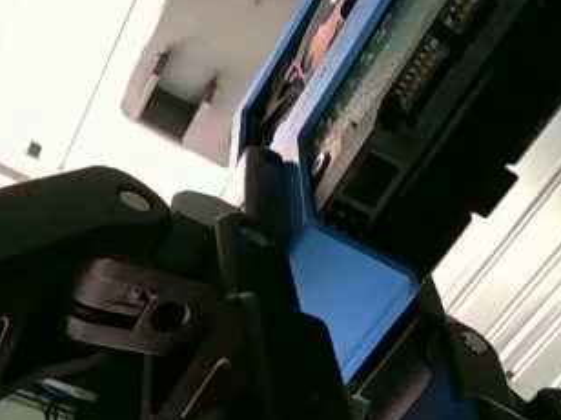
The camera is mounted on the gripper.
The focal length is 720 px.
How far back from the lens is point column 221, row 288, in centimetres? 10.7 centimetres
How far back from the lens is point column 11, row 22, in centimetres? 44.5 centimetres
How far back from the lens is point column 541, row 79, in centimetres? 12.2 centimetres
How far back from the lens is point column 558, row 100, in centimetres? 12.3 centimetres
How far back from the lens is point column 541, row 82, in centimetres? 12.2 centimetres
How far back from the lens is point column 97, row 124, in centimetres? 47.3 centimetres
